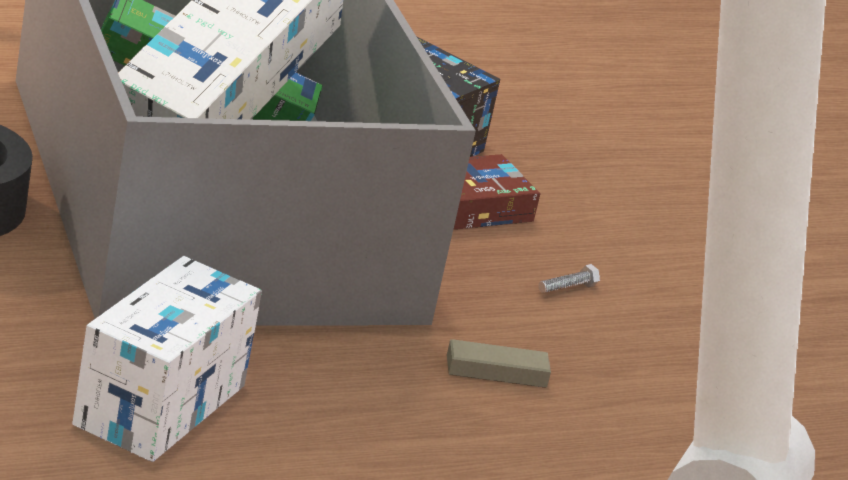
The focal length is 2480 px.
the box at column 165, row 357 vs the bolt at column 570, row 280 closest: the box
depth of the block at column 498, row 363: 1.83 metres
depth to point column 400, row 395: 1.80 metres
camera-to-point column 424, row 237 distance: 1.85 metres
